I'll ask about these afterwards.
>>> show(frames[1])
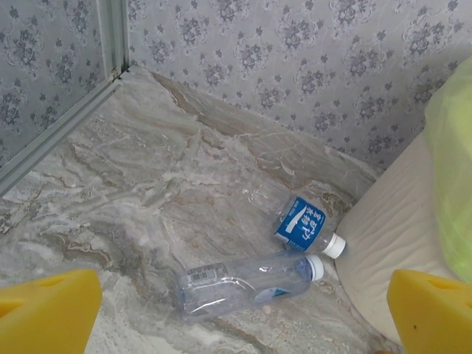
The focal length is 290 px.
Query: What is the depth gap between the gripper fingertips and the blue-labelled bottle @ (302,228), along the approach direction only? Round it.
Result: Around 9 inches
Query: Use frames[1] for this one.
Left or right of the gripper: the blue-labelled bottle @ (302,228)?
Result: Right
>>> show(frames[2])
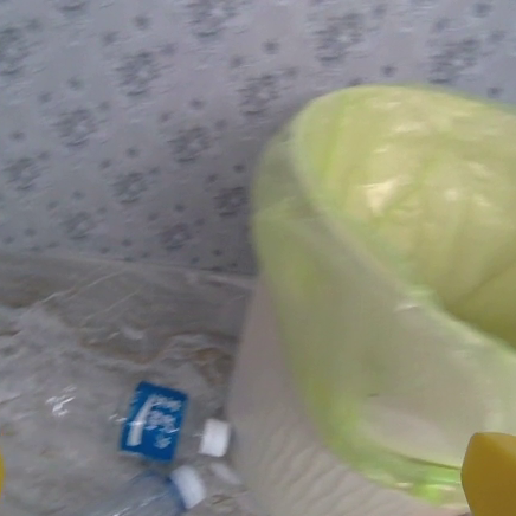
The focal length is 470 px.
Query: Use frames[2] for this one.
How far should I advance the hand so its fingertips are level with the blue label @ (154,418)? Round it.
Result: Around 9 inches
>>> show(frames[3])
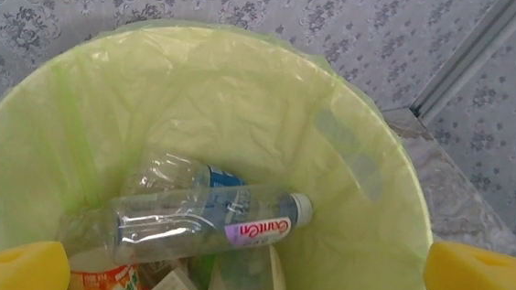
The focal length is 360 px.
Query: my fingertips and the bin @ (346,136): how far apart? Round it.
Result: Around 8 inches
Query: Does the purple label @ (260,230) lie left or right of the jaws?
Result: Right
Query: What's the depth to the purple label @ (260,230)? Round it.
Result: Around 12 inches
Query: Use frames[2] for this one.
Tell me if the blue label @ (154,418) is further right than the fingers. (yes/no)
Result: No
